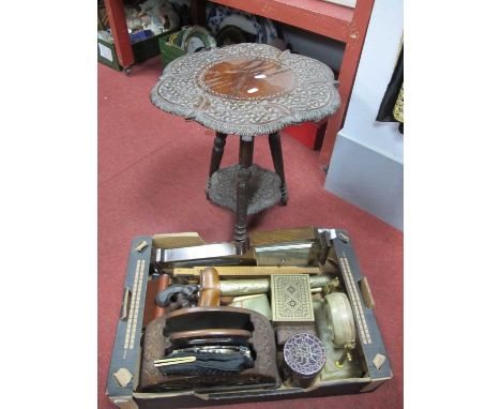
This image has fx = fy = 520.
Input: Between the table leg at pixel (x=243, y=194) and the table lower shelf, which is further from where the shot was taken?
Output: table lower shelf
